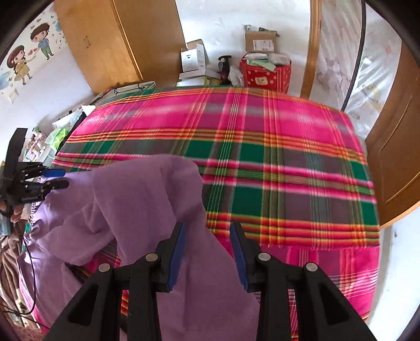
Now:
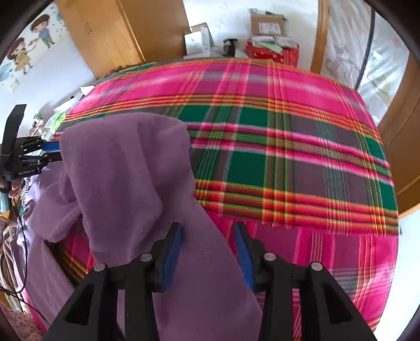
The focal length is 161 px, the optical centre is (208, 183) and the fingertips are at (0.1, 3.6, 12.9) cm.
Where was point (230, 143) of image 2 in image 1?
[233, 179]
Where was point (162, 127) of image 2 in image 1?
[177, 167]
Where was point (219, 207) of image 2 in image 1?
[226, 233]
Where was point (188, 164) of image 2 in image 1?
[200, 200]
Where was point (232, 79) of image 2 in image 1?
[232, 112]
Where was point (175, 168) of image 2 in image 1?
[191, 204]
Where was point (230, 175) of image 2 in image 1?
[234, 208]
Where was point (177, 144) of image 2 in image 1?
[192, 185]
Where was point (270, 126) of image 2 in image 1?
[266, 161]
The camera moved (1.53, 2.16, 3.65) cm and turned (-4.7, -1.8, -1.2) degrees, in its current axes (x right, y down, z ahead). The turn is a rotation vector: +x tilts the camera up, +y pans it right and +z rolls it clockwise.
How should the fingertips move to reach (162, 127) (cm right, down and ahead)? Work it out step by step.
Match in image 1: (177, 167)
Lens distortion: too large to triangulate
Estimated depth ≈ 13.4 cm
Right of the camera ≈ -4.1 cm
Down from the camera ≈ -5.0 cm
Offset = (right, down, depth) - fingertips = (-4.1, -5.0, 13.4) - (0.1, 3.6, 12.9) = (-4.2, -8.6, 0.5) cm
Between the fingers? no
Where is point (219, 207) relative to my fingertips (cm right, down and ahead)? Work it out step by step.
Match in image 1: (226, 233)
Lens distortion: too large to triangulate
Estimated depth ≈ 13.9 cm
Right of the camera = (x - centre x) * depth / focal length = (219 - 208) * 13.9 / 161 = 0.9 cm
Down from the camera = (y - centre y) * depth / focal length = (207 - 183) * 13.9 / 161 = 2.1 cm
Offset = (right, down, depth) - fingertips = (0.9, 2.1, 13.9) - (0.1, 3.6, 12.9) = (0.8, -1.5, 1.0) cm
Between the fingers? maybe
